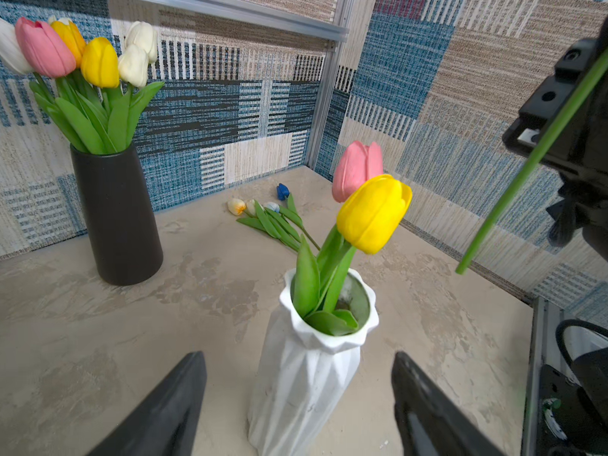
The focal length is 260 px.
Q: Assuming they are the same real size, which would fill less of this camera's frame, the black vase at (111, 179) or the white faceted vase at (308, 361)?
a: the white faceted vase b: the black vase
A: b: the black vase
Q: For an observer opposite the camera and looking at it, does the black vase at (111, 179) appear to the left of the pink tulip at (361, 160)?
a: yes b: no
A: b: no
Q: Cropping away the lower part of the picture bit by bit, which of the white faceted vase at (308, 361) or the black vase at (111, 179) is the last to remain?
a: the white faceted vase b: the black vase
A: b: the black vase
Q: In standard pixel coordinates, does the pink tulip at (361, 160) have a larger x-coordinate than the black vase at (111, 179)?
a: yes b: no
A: a: yes
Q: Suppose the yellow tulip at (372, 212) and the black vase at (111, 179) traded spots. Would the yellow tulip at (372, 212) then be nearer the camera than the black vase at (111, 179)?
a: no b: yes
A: a: no
